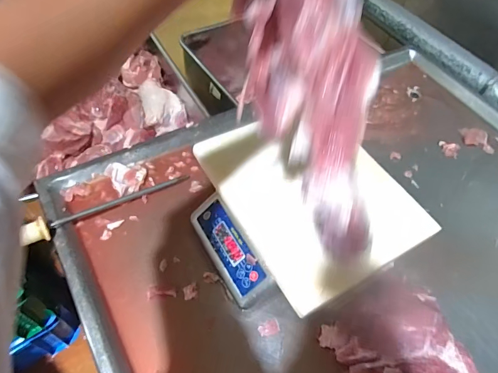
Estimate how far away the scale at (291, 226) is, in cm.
69.7
